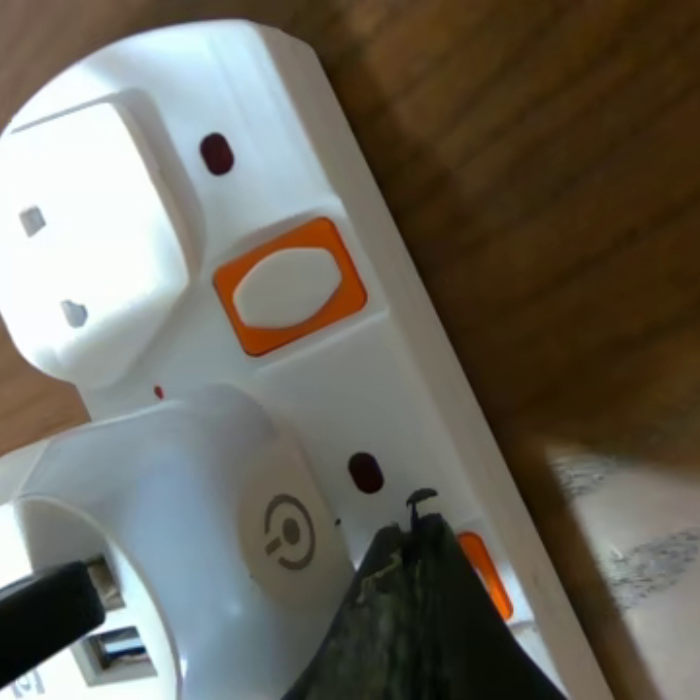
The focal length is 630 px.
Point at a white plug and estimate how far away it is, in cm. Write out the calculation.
Pixel: (74, 222)
Opposite edges: (26, 126), (134, 359)
Apparent size = √((134 - 26)² + (359 - 126)²) = 257 px
Physical size ≈ 4.4 cm
Distance = focal length × physical size / apparent size = 630 × 4.4 / 257 = 10.8 cm
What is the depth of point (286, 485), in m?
0.08
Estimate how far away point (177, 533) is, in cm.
7.3
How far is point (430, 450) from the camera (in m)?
0.10
